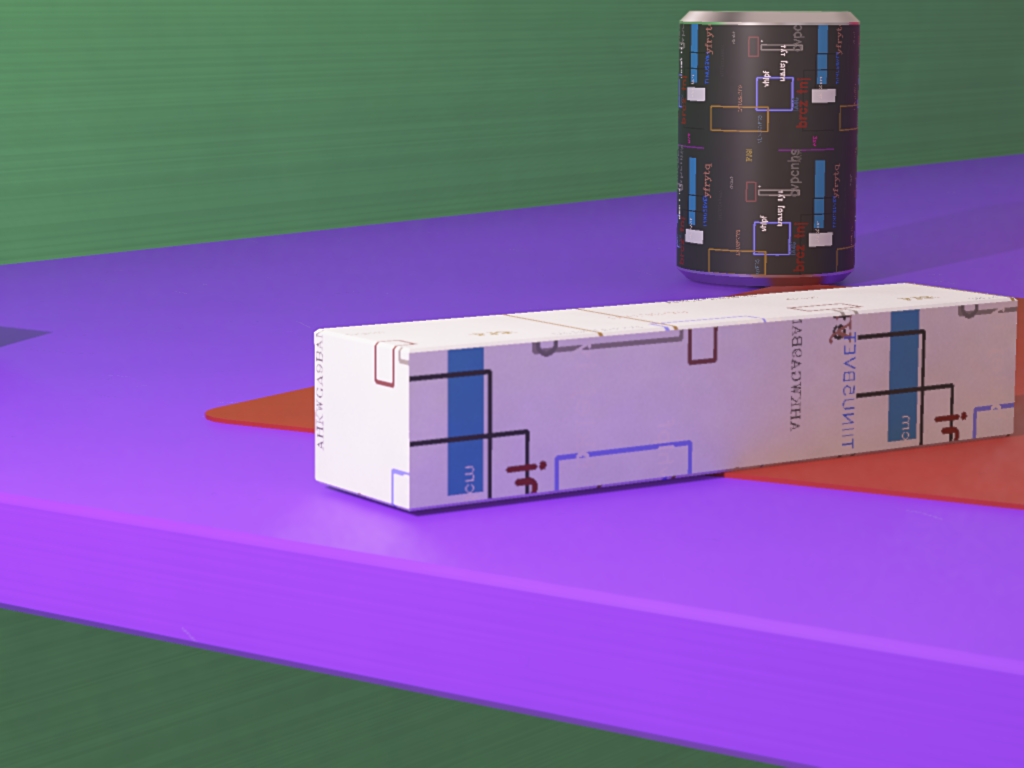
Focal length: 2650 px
Q1. What is the Euclidean distance between the box located at (656, 390) and the can located at (767, 147)? In inches, please.
A1. 17.0 inches.

Q2. How far is the spot at pixel (650, 282) away from the spot at pixel (130, 260)? In inches, please.
A2. 9.5 inches.

Q3. closer to camera: the can located at (767, 147) or the spot at pixel (238, 750)?
A3. The can located at (767, 147).

Q4. Let me know whether the box located at (656, 390) is farther from the camera than 63 inches.
A4. No.

